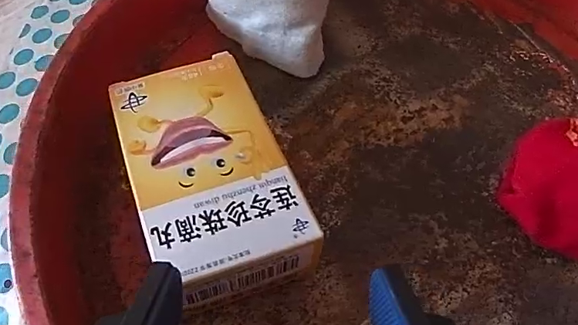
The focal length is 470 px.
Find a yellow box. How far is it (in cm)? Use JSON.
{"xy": [224, 206], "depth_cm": 14.3}
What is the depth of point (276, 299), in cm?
15.6
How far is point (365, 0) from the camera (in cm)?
25.4
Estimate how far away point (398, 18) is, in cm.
24.5
